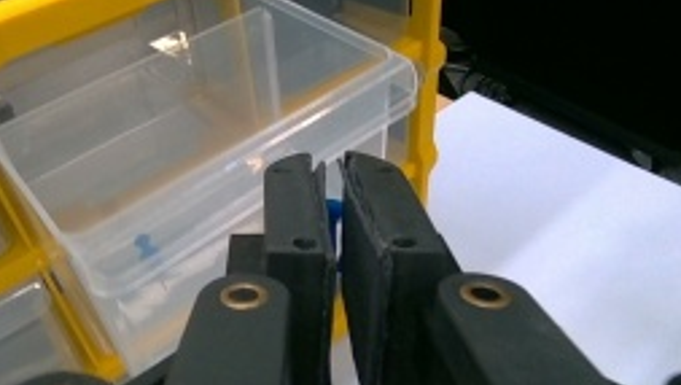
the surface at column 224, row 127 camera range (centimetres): 24.1
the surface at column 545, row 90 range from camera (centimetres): 138.1
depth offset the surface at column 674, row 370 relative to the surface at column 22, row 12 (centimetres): 24.6
